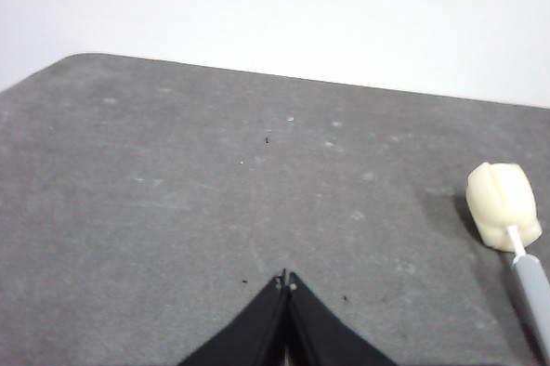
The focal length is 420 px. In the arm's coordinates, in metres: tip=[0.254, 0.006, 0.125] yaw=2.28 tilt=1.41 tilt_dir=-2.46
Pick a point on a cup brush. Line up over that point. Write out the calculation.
Cup brush: pixel (520, 247)
Spot straight below the gripper: below the image
Offset right in the image ≈ 0.204 m
Offset up in the image ≈ 0.176 m
Image right, in the arm's axes = (cos(yaw), sin(yaw)) = (cos(2.28), sin(2.28)) = (-0.651, 0.759)
Image up, in the arm's axes = (-sin(yaw), cos(yaw)) = (-0.759, -0.651)
Move = offset right × image right + offset up × image up = 0.204 × (-0.651, 0.759) + 0.176 × (-0.759, -0.651) = (-0.266, 0.040) m
Goal = tip + move = (0.254, 0.006) + (-0.266, 0.040) = (-0.012, 0.046) m
Distance to move = √((-0.266)² + 0.040²) = 0.269 m
Lined up already (within 0.02 m)? 0.269 ≥ 0.02, so no
